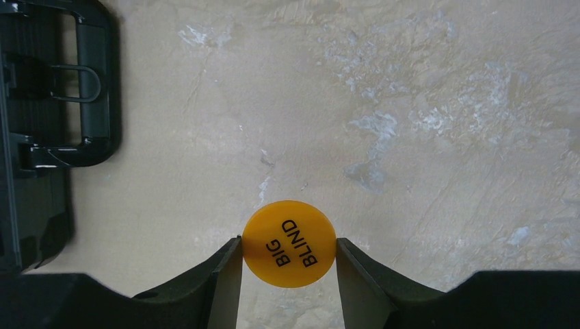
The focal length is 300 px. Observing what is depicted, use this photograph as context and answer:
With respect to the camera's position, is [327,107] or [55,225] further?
[55,225]

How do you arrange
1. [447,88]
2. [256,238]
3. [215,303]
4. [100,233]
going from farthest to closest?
[100,233] > [447,88] > [256,238] > [215,303]

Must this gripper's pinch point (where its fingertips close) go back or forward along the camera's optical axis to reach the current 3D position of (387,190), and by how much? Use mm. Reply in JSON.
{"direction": "forward", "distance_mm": 76}

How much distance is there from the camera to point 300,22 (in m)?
0.217

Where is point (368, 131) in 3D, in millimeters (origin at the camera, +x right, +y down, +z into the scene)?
(54, -27, 218)

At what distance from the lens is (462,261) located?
21.8cm

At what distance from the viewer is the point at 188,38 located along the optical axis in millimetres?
237

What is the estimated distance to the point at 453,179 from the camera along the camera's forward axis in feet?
0.691

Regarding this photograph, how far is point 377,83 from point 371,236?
114 millimetres

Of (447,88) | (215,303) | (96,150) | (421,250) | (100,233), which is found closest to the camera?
(215,303)

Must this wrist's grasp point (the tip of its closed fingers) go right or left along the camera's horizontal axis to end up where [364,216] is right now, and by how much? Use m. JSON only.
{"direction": "right", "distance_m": 0.055}

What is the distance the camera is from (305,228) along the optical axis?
5.73 inches

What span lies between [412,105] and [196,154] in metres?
0.175

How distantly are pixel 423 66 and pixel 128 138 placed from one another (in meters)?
0.248

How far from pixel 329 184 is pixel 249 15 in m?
0.142

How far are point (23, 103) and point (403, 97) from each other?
292 millimetres

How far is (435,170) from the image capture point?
0.212 metres

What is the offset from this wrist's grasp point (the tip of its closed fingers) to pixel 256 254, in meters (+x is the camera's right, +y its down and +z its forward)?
(-0.017, 0.007, 0.003)

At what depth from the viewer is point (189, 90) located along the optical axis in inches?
9.60

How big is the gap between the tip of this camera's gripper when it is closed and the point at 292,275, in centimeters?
2.0

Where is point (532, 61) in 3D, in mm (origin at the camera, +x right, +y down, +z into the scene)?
(153, -69, 190)

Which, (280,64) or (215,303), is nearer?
(215,303)

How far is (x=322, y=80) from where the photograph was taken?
22.0 cm

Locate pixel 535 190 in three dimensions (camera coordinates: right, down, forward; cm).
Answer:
(16.4, 1.5, 20.0)

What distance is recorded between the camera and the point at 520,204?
0.204m

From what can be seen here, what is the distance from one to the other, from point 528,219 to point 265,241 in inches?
7.31

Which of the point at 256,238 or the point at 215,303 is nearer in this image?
the point at 215,303
